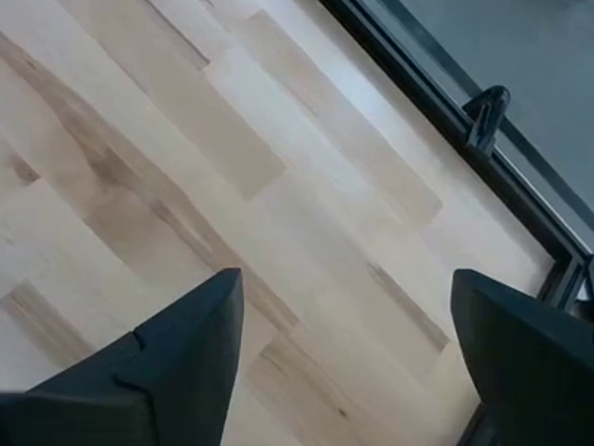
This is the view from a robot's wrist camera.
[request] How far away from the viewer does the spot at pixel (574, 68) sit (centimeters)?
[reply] 203.5 centimeters
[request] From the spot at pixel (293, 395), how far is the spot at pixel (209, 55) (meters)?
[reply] 0.250 meters
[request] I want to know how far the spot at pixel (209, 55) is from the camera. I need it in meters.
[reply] 0.360 meters
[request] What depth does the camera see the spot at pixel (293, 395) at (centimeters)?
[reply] 31.1 centimeters
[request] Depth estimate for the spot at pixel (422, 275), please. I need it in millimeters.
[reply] 372 millimeters
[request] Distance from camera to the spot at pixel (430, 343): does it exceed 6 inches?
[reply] yes
